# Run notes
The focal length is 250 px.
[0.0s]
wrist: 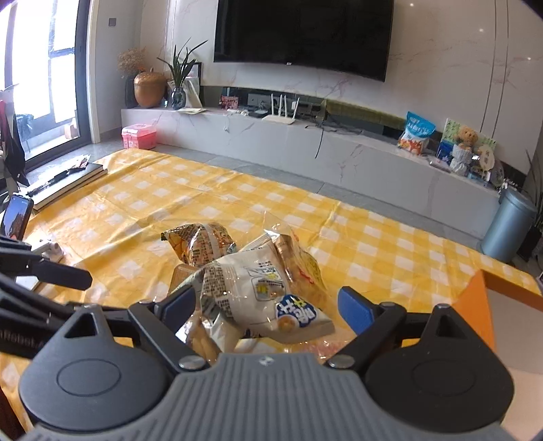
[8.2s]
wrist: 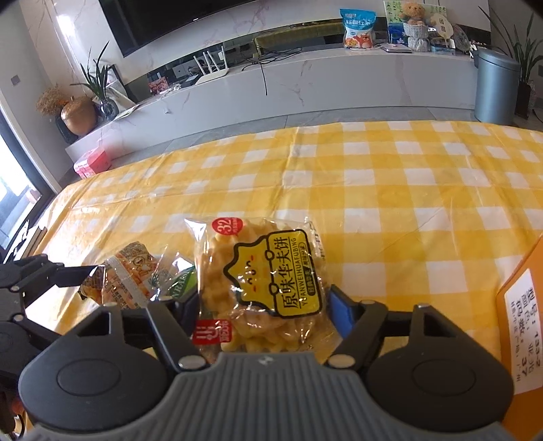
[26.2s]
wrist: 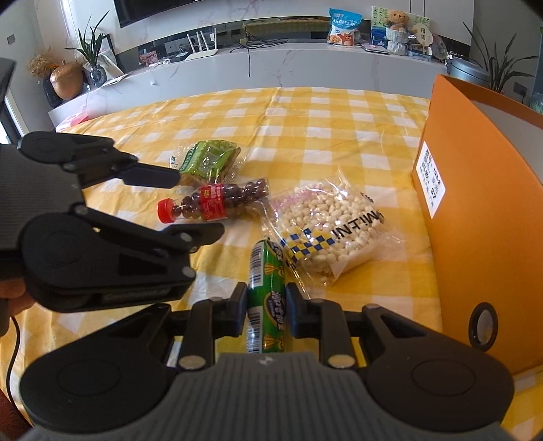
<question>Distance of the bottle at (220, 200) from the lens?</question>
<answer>I'd estimate 0.19 m.</answer>
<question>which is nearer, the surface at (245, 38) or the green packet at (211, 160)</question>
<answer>The green packet at (211, 160) is closer to the camera.</answer>
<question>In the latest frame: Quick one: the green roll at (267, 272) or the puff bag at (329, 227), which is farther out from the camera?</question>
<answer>The puff bag.</answer>
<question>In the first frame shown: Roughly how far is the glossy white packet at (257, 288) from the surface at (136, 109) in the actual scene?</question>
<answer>2.37 m or so.</answer>
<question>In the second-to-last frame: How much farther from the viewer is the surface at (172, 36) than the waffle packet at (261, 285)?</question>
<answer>1.05 m.</answer>
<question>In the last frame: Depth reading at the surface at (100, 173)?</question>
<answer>Its depth is about 0.14 m.</answer>
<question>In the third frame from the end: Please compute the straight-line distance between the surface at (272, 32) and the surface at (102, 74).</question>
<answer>Around 1.74 m, point to point.</answer>
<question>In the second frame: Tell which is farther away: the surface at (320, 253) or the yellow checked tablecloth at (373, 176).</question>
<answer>The yellow checked tablecloth at (373, 176) is farther.</answer>
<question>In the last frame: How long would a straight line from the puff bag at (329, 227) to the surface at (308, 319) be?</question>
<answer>Around 0.09 m.</answer>
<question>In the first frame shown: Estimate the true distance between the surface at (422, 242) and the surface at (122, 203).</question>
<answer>Roughly 0.53 m in a straight line.</answer>
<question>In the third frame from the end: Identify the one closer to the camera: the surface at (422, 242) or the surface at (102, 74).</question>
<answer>The surface at (422, 242).</answer>
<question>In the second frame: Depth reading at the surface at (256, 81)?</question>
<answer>I'd estimate 1.14 m.</answer>
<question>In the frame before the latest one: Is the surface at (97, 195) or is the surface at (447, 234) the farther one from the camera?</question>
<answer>It would be the surface at (97, 195).</answer>
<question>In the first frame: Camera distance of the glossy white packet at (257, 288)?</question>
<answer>That's 0.16 m.</answer>
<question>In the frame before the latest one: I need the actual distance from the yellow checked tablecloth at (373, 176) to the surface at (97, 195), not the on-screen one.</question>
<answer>About 0.44 m apart.</answer>
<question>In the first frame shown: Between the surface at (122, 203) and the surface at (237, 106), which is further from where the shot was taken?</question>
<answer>Probably the surface at (237, 106).</answer>
